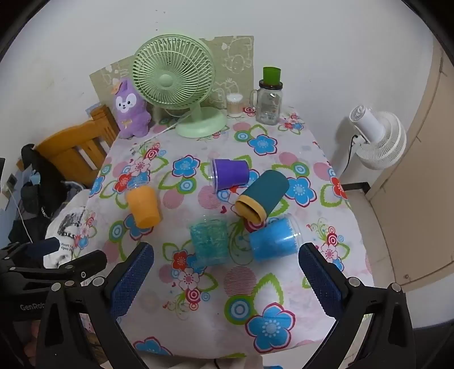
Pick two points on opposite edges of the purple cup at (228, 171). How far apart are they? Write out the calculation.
Physical span ≈ 5.8 cm
Edges: (225, 158), (233, 185)
Apparent span = √((233 − 225)² + (185 − 158)²) = 28 px
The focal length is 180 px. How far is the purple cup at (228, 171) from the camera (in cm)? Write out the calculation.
Distance = focal length × physical span ÷ apparent span = 180 × 5.8 ÷ 28 = 37.3 cm
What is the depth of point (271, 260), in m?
0.298
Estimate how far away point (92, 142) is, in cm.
59.9
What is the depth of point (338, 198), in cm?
35.8
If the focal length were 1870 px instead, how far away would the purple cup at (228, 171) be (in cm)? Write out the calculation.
Distance = focal length × physical span ÷ apparent span = 1870 × 5.8 ÷ 28 = 387.4 cm
